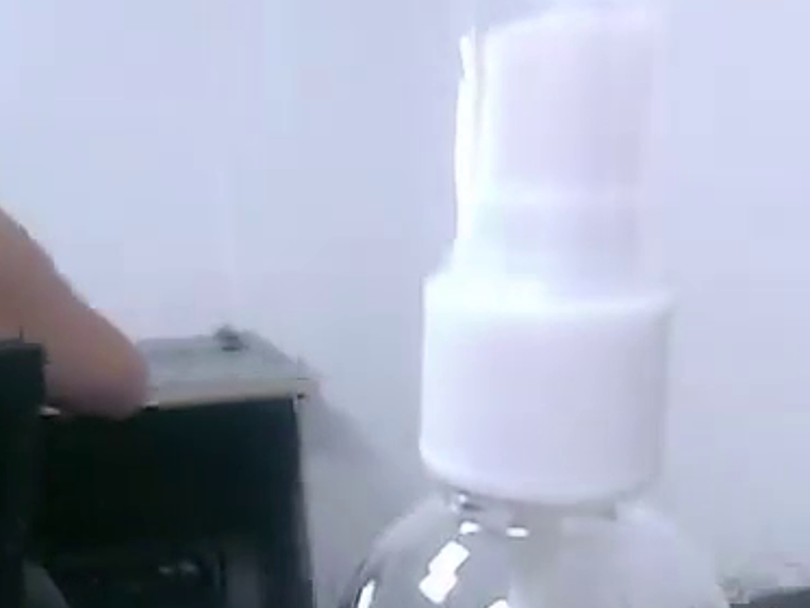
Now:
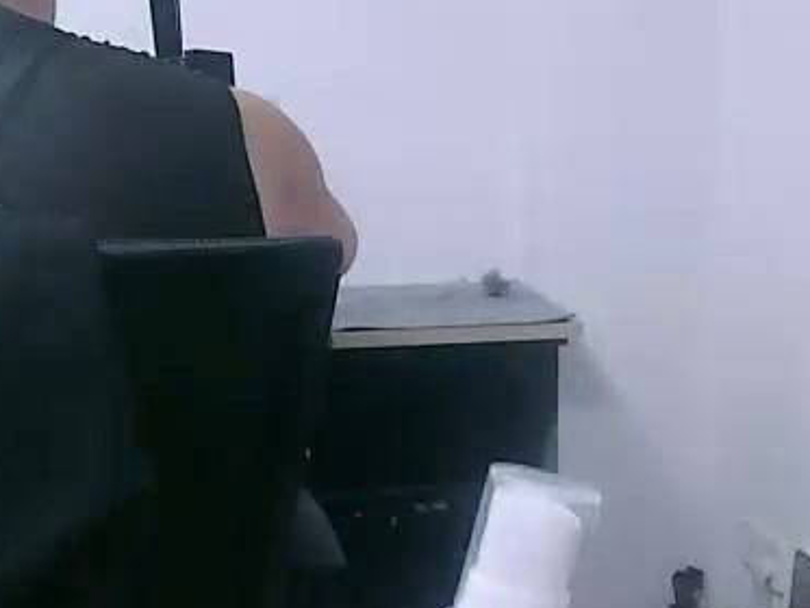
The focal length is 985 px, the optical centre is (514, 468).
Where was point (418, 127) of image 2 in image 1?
[137, 184]
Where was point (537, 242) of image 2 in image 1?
[269, 296]
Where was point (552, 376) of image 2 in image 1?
[291, 430]
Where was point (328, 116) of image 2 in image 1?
[39, 172]
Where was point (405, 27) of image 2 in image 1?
[116, 85]
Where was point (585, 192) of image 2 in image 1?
[313, 248]
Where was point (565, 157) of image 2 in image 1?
[291, 215]
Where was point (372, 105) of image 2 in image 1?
[86, 162]
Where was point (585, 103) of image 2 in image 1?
[306, 163]
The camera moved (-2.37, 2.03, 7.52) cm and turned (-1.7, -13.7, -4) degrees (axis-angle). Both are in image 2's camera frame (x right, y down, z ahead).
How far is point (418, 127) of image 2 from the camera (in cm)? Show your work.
Same point in image 1: (137, 184)
Lens distortion: small
Without the rotation = (137, 184) rotated by (1.7, 13.7, 4) degrees = (407, 153)
Parallax in y = 153 - 127 = 26 px
Pixels from centre = 153 - 468 = -315 px
Depth = (focal length * move down - pixels from centre * move ahead) / parallax = (985 * 2.03 - (-315) * 7.52) / 26 = (1999.55 - (-2368.8)) / 26 = 4368.35 / 26 = 168.0 cm
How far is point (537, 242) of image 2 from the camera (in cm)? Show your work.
Same point in image 1: (269, 296)
Lens distortion: small
Without the rotation = (269, 296) rotated by (1.7, 13.7, 4) degrees = (522, 263)
Parallax in y = 263 - 242 = 21 px
Pixels from centre = 263 - 468 = -205 px
Depth = (focal length * move down - pixels from centre * move ahead) / parallax = (985 * 2.03 - (-205) * 7.52) / 21 = (1999.55 - (-1541.6)) / 21 = 3541.15 / 21 = 168.6 cm
